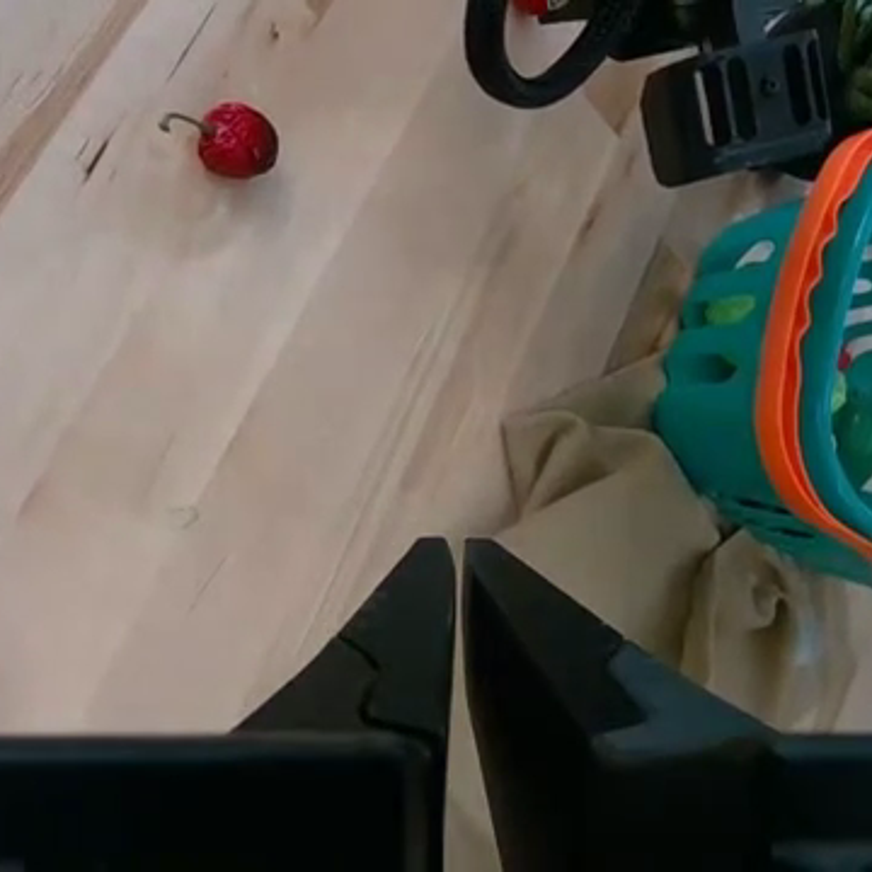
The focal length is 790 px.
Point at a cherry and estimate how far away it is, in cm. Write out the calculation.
Location: (238, 139)
Edges: (219, 105), (219, 175)
Size in the image = 175 - 105 = 70 px
True size ~ 2.0 cm
Depth = focal length * true size / size in the image = 790 * 2.0 / 70 = 22.6 cm
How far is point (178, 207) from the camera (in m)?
0.232
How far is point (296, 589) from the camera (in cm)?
26.1
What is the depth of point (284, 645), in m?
0.259
